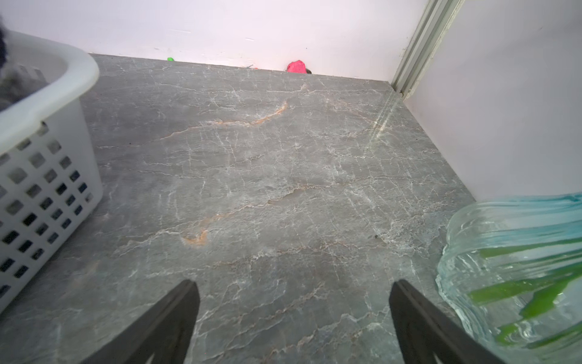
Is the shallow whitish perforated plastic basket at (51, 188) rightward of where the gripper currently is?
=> nope
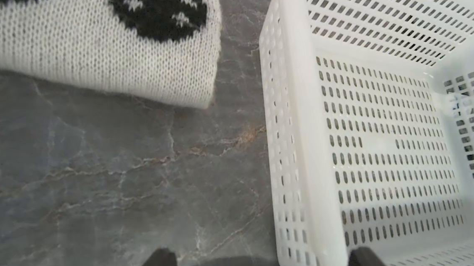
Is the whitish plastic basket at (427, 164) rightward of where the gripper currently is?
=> yep
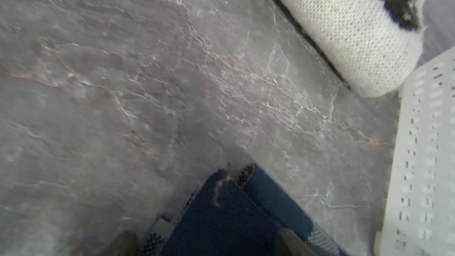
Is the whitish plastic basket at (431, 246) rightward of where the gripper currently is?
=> yep
